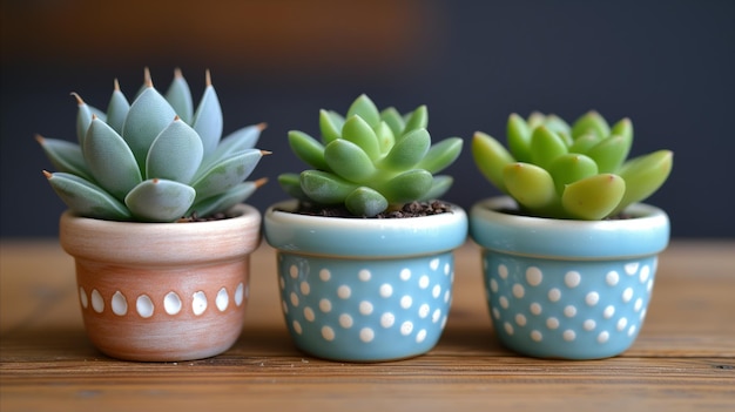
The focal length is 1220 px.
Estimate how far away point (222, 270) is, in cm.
45.3
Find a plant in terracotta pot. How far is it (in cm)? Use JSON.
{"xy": [157, 221], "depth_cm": 44.0}
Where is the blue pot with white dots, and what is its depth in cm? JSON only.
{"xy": [365, 281], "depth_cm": 44.5}
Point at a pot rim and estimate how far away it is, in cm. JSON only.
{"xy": [364, 232], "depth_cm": 43.9}
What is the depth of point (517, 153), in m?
0.48
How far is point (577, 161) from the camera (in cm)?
44.3
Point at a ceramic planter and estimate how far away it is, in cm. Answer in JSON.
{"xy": [568, 279], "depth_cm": 45.4}
